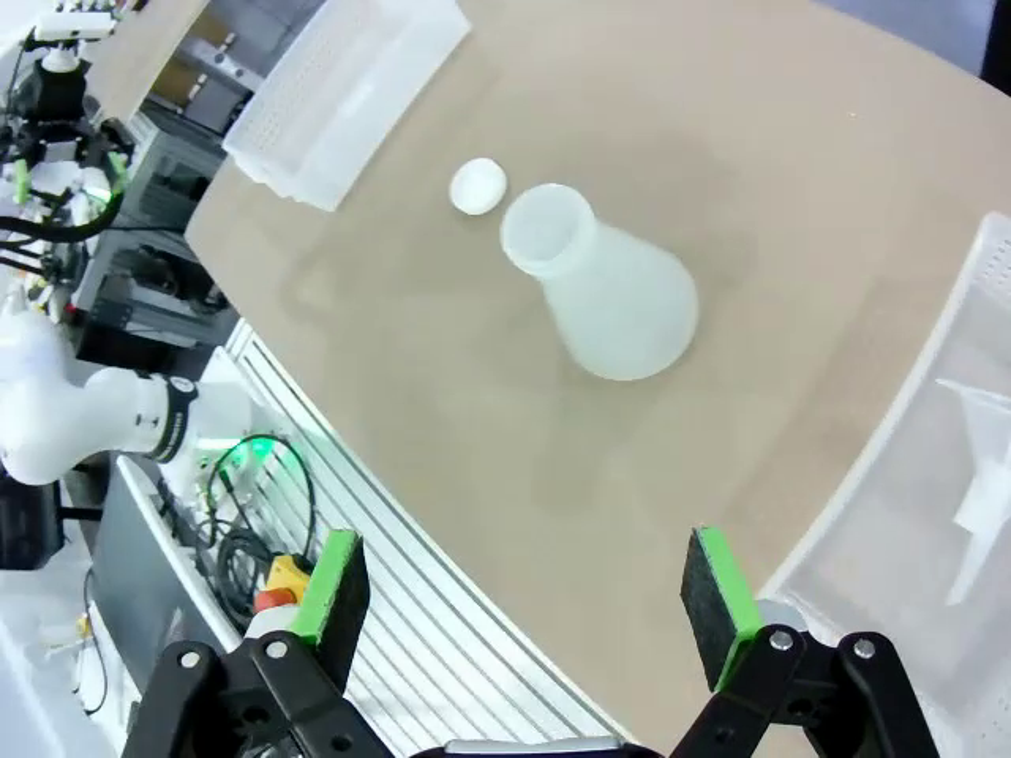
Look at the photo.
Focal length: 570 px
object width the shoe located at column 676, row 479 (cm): No shoe in this image.
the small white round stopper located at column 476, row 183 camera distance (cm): 50.6
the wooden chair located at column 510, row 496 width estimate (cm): Not visible.
